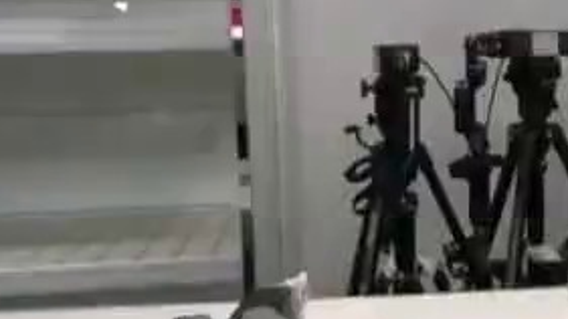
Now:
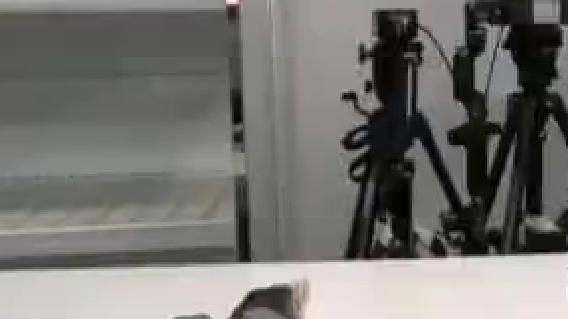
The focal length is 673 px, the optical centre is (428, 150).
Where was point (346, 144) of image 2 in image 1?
[349, 176]
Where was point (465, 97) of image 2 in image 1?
[467, 129]
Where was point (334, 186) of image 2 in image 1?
[338, 219]
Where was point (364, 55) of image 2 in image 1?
[367, 89]
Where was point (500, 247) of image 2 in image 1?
[503, 277]
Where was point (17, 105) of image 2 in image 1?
[21, 143]
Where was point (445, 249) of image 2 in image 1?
[448, 280]
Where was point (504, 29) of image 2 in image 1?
[503, 61]
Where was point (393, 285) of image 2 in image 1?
[398, 316]
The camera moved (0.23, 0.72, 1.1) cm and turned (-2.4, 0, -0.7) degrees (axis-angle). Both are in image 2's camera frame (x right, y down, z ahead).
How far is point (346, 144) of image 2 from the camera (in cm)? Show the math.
Match in image 1: (349, 176)
Lens distortion: small
Without the rotation = (349, 176) rotated by (2.4, 0, 0.7) degrees = (349, 147)
Shift in x = 349 - 346 = 3 px, too small to triangulate
Depth by eye ≈ 136.2 cm
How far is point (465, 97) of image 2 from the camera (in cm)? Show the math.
Match in image 1: (467, 129)
Lens distortion: small
Without the rotation = (467, 129) rotated by (2.4, 0, 0.7) degrees = (468, 101)
Shift in y = 101 - 97 = 4 px, too small to triangulate
Depth by eye ≈ 118.7 cm
